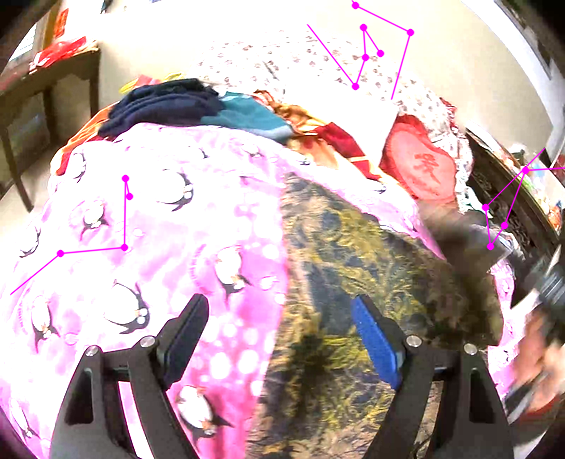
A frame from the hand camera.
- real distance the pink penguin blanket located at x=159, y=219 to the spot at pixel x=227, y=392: 18.5cm.
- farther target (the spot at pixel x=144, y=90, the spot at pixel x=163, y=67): The spot at pixel x=163, y=67.
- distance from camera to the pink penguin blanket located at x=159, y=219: 21.2cm.
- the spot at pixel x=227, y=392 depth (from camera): 14.1cm.
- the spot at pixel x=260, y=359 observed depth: 16.6cm.
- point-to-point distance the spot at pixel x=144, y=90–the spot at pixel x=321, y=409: 63.3cm.
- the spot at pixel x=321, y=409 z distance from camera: 14.5cm.
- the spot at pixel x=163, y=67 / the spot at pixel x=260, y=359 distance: 140.3cm.
